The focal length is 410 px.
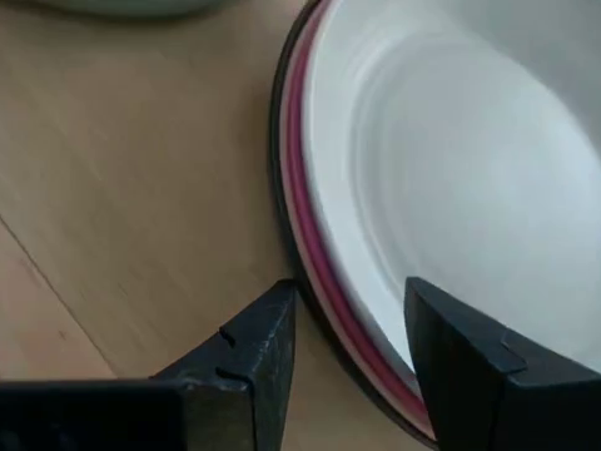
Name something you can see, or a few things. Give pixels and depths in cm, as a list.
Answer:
- shelf [70, 213]: 24.8 cm

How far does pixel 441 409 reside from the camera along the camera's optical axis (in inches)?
3.26

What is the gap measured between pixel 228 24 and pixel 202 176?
136 millimetres

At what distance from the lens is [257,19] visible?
1.141 feet

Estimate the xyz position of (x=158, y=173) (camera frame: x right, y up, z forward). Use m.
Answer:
(-0.095, 0.035, 0.278)

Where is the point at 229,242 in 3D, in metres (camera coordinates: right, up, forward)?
(-0.049, -0.012, 0.290)

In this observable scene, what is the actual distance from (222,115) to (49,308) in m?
0.173

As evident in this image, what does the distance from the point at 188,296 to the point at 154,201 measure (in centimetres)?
6.7

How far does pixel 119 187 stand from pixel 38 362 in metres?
0.110

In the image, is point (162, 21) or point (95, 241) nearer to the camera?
point (95, 241)

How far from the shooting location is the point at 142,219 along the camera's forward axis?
0.266 m

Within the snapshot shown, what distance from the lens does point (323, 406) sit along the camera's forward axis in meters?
0.267

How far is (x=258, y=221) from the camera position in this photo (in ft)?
0.996

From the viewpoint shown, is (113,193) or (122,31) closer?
(113,193)

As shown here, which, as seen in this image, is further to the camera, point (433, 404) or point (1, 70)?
point (1, 70)

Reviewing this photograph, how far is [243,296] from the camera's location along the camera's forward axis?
28.4 centimetres

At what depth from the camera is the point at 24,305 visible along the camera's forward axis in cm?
22.6

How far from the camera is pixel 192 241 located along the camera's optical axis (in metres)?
0.278
